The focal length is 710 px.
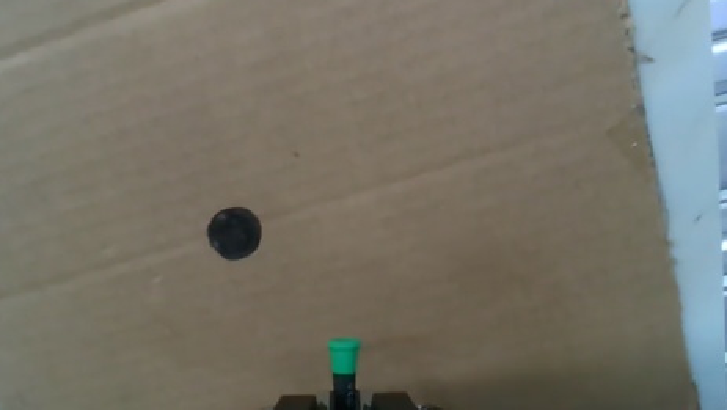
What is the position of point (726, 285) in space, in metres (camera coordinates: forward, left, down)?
(0.289, -0.146, 0.032)

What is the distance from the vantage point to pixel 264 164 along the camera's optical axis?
261 millimetres

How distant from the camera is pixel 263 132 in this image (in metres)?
0.256

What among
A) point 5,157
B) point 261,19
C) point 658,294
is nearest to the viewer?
point 261,19

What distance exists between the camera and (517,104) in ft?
0.822

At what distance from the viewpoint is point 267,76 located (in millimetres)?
247

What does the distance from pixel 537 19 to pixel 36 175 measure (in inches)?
7.42

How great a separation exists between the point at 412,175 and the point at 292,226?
50 mm

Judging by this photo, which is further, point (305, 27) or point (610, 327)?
point (610, 327)

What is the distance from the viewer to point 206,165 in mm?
261

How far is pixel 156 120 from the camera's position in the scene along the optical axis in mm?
254

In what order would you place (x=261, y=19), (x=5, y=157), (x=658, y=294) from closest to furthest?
(x=261, y=19), (x=5, y=157), (x=658, y=294)

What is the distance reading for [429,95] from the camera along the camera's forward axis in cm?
24.9

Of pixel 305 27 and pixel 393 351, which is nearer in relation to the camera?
pixel 305 27

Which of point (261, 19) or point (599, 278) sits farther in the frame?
point (599, 278)

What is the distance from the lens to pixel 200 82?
248 millimetres

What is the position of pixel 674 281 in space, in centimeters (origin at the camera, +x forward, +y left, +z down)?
(28.2, -12.3, 3.0)

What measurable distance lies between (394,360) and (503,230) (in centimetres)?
7.3

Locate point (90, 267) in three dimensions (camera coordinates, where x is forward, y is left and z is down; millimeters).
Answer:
(281, 108, 25)

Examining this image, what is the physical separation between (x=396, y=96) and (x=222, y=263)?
9.5 centimetres

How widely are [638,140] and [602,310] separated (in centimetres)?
7.2

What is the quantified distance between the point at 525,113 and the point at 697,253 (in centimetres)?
9.5

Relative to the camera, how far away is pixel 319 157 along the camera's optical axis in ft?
0.851
